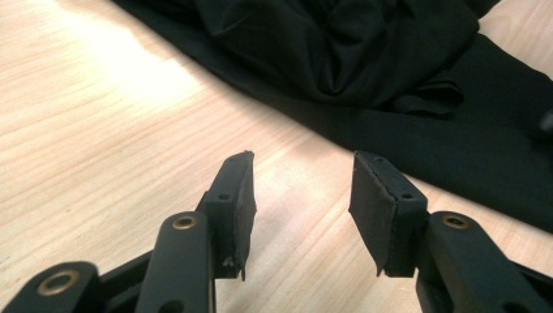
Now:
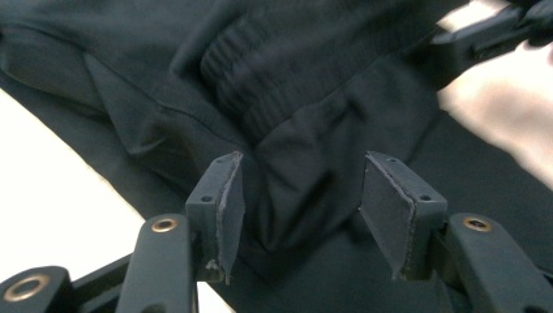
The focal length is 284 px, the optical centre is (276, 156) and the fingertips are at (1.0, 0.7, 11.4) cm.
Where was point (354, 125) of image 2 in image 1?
[401, 20]
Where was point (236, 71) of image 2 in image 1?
out of view
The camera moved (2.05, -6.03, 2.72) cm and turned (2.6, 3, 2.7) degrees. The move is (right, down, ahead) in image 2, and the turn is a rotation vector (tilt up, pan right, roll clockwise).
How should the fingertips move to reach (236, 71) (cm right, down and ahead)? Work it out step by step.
In image 1: out of view, so can't triangulate
Depth ≈ 15.3 cm
Right of the camera = (x − centre x) × depth / focal length = (236 − 276) × 15.3 / 284 = -2.2 cm
Down from the camera = (y − centre y) × depth / focal length = (71 − 156) × 15.3 / 284 = -4.6 cm
Offset = (right, down, depth) − fingertips = (-2.2, -4.6, 15.3) − (1.0, 0.7, 11.4) = (-3.2, -5.3, 3.9) cm
Between the fingers? no
